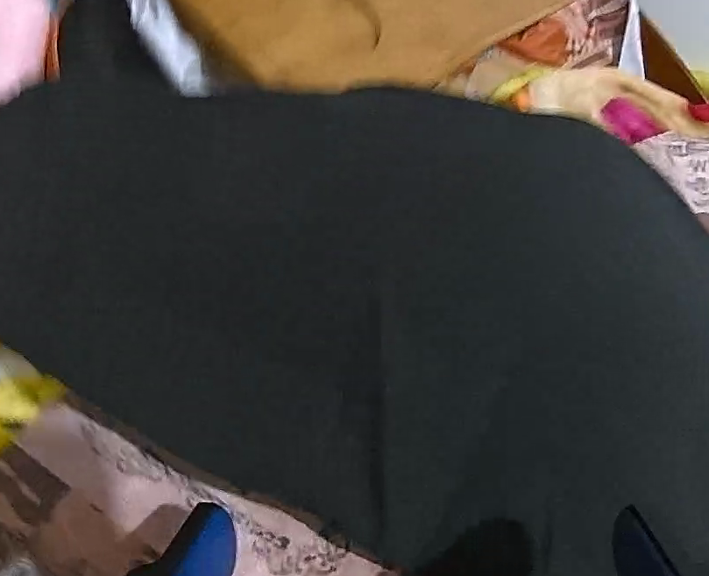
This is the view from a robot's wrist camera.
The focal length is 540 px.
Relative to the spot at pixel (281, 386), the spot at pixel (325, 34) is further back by 152 mm.
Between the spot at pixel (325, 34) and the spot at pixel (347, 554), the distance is 274 mm.
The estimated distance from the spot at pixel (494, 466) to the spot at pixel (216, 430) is 76 mm.
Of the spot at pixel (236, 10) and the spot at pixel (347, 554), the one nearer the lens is the spot at pixel (347, 554).
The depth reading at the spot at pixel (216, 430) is 136 mm.
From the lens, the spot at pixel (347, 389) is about 142 mm away.
